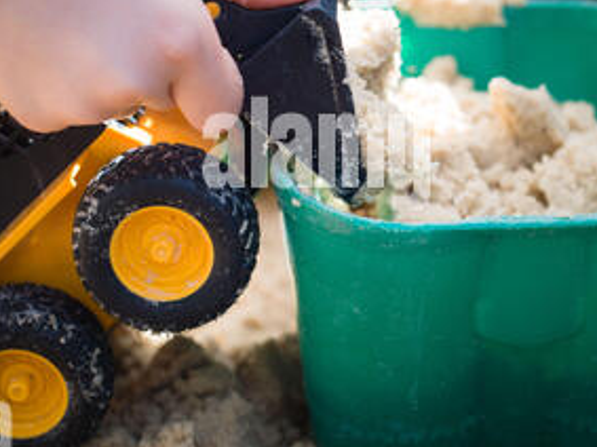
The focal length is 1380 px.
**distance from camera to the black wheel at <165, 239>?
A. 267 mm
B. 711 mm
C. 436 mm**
C. 436 mm

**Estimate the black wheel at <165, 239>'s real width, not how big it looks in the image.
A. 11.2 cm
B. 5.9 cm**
B. 5.9 cm

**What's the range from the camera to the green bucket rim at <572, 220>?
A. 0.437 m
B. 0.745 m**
A. 0.437 m

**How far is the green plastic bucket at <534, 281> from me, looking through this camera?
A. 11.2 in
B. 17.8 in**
B. 17.8 in

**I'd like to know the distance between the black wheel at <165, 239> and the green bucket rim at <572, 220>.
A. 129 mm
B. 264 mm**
A. 129 mm

